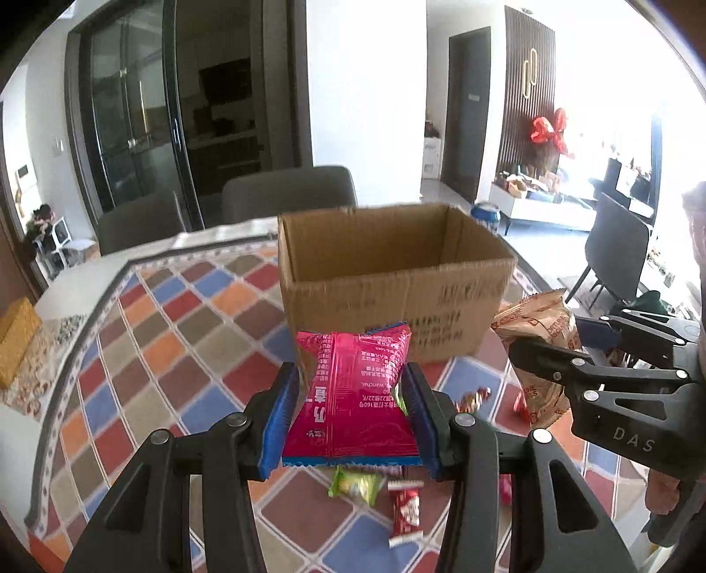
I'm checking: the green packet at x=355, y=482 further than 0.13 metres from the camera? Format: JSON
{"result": true}
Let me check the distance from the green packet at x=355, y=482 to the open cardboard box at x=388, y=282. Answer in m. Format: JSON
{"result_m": 0.184}
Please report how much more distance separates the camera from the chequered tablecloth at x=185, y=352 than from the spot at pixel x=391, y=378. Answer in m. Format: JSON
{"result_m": 0.235}
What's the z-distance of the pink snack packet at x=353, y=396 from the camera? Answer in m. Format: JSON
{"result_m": 0.094}
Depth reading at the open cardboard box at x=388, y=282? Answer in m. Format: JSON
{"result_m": 0.214}
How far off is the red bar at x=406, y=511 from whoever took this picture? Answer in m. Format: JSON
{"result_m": 0.180}
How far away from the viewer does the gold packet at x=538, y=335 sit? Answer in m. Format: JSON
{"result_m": 0.112}
